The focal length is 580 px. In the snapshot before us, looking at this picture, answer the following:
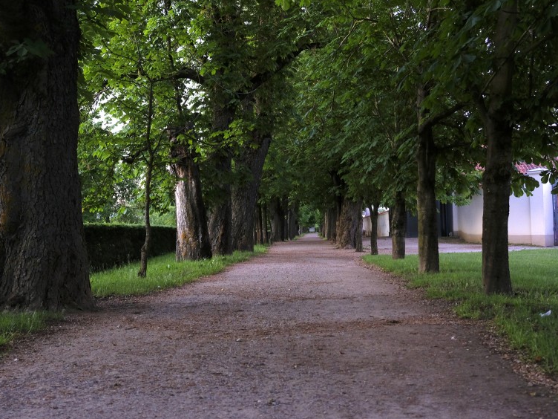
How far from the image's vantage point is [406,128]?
12.9 meters

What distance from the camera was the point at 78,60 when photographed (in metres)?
8.90

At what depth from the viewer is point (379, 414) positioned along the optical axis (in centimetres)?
391

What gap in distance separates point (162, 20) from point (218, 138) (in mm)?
5331

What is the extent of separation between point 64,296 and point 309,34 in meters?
10.8

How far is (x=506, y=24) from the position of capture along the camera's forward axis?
808 centimetres

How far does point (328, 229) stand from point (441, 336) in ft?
142

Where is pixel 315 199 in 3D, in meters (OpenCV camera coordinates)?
(2.32, -0.64, 36.69)

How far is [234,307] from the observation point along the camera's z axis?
28.9 feet

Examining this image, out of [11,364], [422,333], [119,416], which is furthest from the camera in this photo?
[422,333]

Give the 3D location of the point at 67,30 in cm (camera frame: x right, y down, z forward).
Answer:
(-302, -254, 819)

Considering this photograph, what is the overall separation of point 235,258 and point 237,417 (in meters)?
16.5

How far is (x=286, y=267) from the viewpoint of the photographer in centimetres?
1766

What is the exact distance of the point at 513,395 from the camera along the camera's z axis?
4.28 m

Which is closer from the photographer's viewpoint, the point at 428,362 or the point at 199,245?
the point at 428,362

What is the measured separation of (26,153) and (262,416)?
541 centimetres

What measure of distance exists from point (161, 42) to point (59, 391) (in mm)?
9962

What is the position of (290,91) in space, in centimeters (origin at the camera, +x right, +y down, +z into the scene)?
(38, -390, 1919)

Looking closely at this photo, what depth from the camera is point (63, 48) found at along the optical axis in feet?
26.6

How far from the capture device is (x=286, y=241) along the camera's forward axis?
5525cm

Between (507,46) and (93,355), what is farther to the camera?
(507,46)

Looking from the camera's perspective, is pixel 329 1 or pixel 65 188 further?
pixel 329 1

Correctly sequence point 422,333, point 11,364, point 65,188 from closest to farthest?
point 11,364
point 422,333
point 65,188
